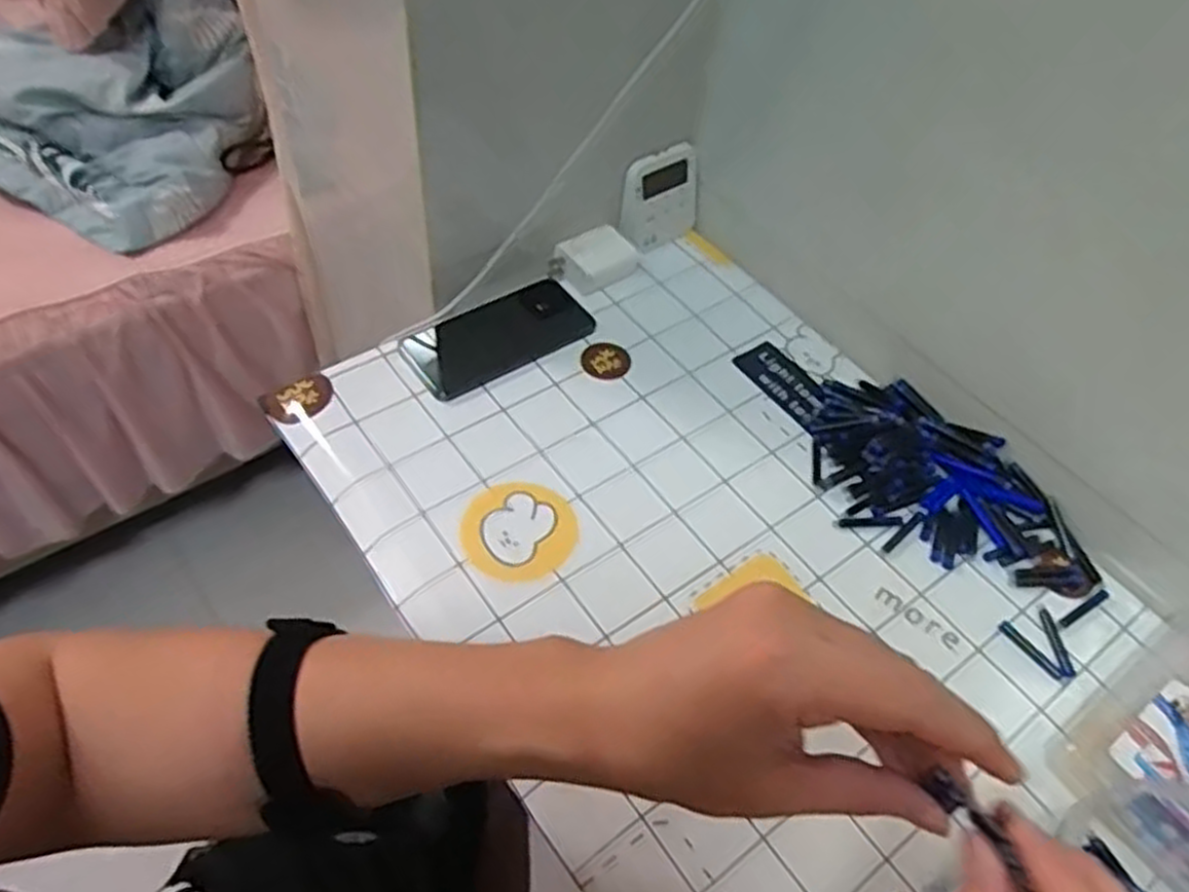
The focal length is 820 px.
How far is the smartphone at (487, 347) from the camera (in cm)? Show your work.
Opposite edges: (417, 374), (577, 300)
Real size across the line of sight ≈ 14.1 cm
Size in pixels = √((577 - 417)² + (374 - 300)²) = 176 px
Distance from the camera = focal length × real size / size in pixels = 820 × 14.1 / 176 = 65.7 cm
